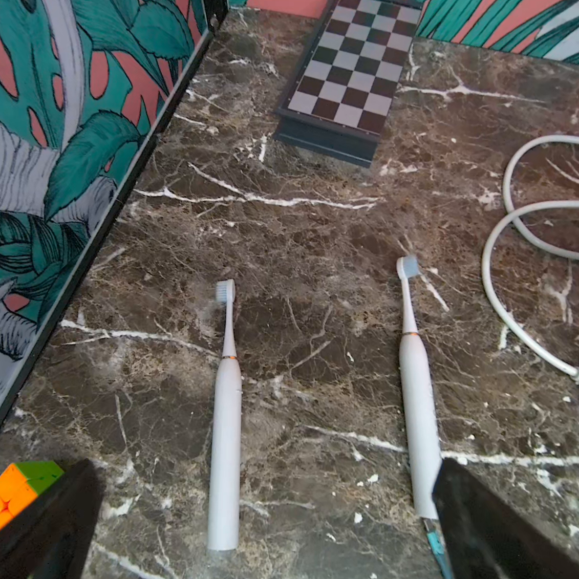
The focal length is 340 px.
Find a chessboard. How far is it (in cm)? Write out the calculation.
Pixel: (335, 103)
Edge pixels: (302, 56), (396, 88)
Span in the image = √((396 - 302)² + (88 - 56)²) = 99 px
True span ≈ 12.2 cm
Depth = focal length × true span / span in the image = 340 × 12.2 / 99 = 41.9 cm
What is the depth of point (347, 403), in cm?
31.2
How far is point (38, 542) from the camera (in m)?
0.071
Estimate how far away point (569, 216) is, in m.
0.376
